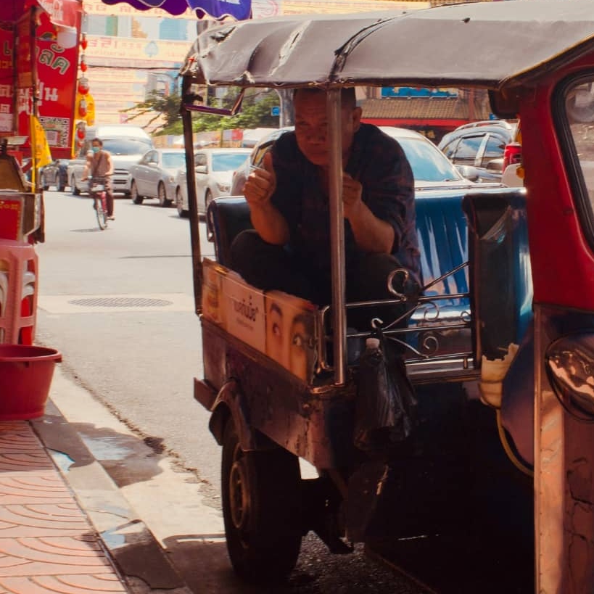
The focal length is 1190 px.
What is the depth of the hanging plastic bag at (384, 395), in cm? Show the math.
Edges: (378, 339), (377, 453)
Physical span ≈ 32.8 cm
Span in pixels = √((378 - 377)² + (453 - 339)²) = 114 px
Distance from the camera = focal length · physical span / span in pixels = 1190 · 32.8 / 114 = 342.4 cm
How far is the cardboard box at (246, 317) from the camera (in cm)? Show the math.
Edges: (227, 273), (264, 352)
Physical span ≈ 30.7 cm
Span in pixels = √((264 - 227)² + (352 - 273)²) = 87 px
Distance from the camera = focal length · physical span / span in pixels = 1190 · 30.7 / 87 = 419.9 cm
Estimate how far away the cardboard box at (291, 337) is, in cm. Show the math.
Edges: (294, 296), (294, 375)
Physical span ≈ 24.4 cm
Span in pixels = 375 - 296 = 79 px
Distance from the camera = focal length · physical span / span in pixels = 1190 · 24.4 / 79 = 367.5 cm
